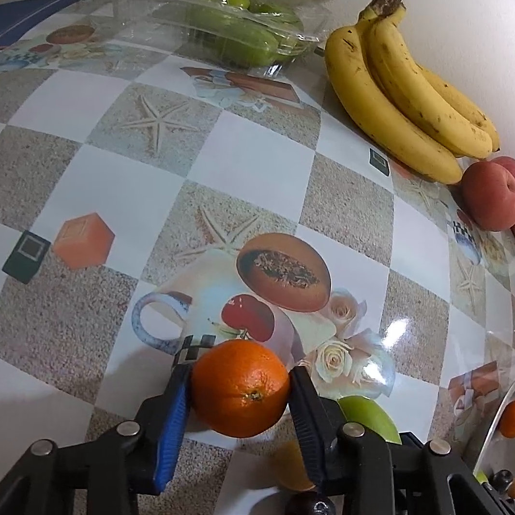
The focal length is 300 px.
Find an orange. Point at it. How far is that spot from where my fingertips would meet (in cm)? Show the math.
Where the fingertips would meet: at (236, 372), depth ≈ 13.1 cm
Orange: at (239, 389), depth ≈ 9.9 cm
Forward = object depth − fingertip depth = 9.9 − 13.1 = -3.2 cm
Right of the fingertips ≈ 0.1 cm
Down from the fingertips ≈ -0.2 cm
Distance = √(forward² + right² + down²) = √((-3.2)² + 0.1² + (-0.2)²) = 3.2 cm
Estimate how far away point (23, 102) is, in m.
0.13
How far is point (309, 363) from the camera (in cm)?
14.2
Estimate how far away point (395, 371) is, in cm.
15.4
